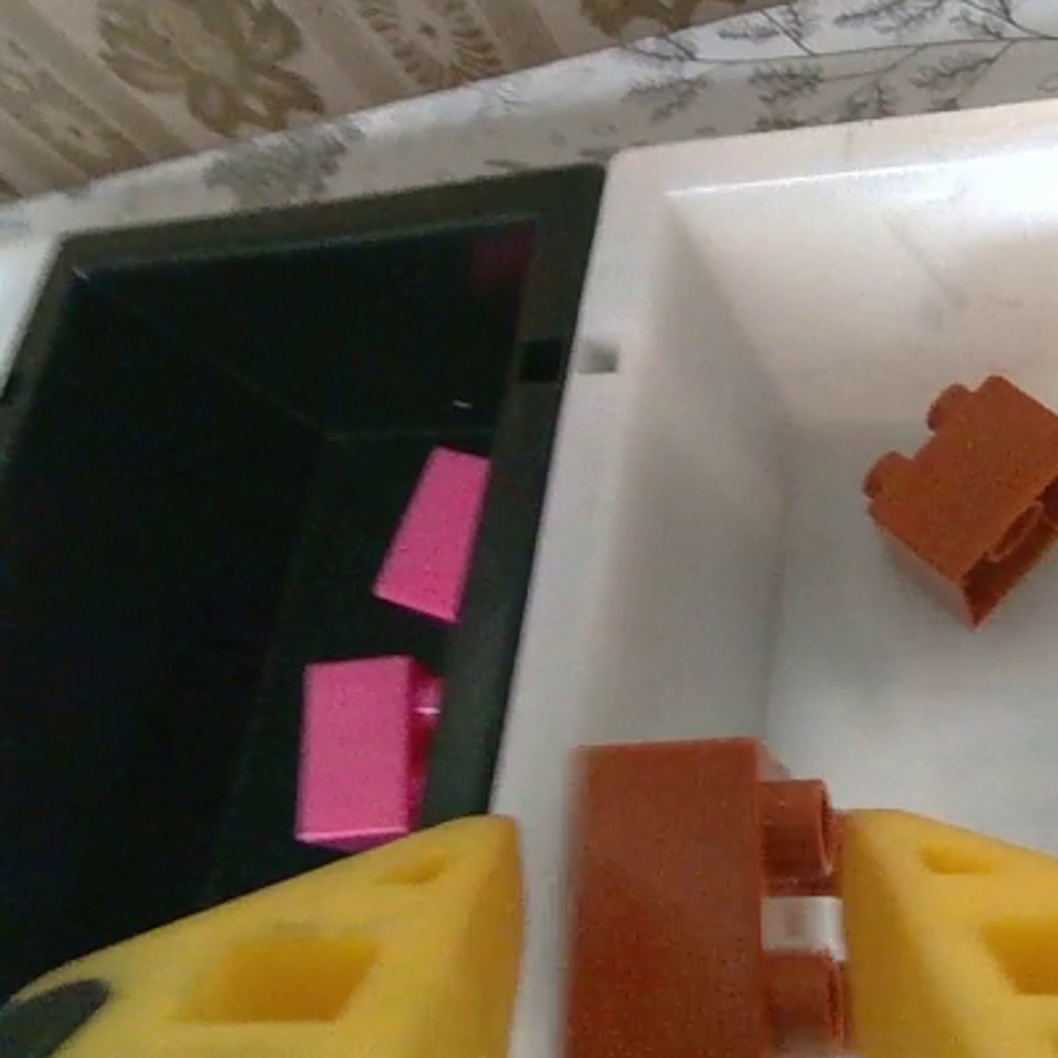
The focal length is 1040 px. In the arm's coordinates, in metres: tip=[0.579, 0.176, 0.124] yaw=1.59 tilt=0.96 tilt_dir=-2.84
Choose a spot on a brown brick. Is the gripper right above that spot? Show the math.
Brown brick: pixel (669, 897)
Spot straight below the gripper: (691, 867)
Offset right in the image ≈ -0.002 m
Offset up in the image ≈ -0.002 m
Image right, in the arm's axes = (cos(yaw), sin(yaw)) = (cos(1.59), sin(1.59)) = (-0.019, 1.000)
Image up, in the arm's axes = (-sin(yaw), cos(yaw)) = (-1.000, -0.019)
Move = offset right × image right + offset up × image up = -0.002 × (-0.019, 1.000) + (-0.002) × (-1.000, -0.019) = (0.002, -0.002) m
New position = tip + move = (0.579, 0.176) + (0.002, -0.002) = (0.581, 0.174) m
Length of the move = √(0.002² + (-0.002)²) = 0.003 m
Lined up (within 0.02 m)? 0.003 < 0.02, so yes
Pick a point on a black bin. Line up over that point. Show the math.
Black bin: pixel (133, 529)
Spot straight below the gripper: (691, 867)
Offset right in the image ≈ -0.133 m
Offset up in the image ≈ 0.075 m
Image right, in the arm's axes = (cos(yaw), sin(yaw)) = (cos(1.59), sin(1.59)) = (-0.019, 1.000)
Image up, in the arm's axes = (-sin(yaw), cos(yaw)) = (-1.000, -0.019)
Move = offset right × image right + offset up × image up = -0.133 × (-0.019, 1.000) + 0.075 × (-1.000, -0.019) = (-0.072, -0.134) m
New position = tip + move = (0.579, 0.176) + (-0.072, -0.134) = (0.507, 0.042) m
Length of the move = √((-0.072)² + (-0.134)²) = 0.152 m
Lined up before moving (within 0.02 m)? 0.152 ≥ 0.02, so no
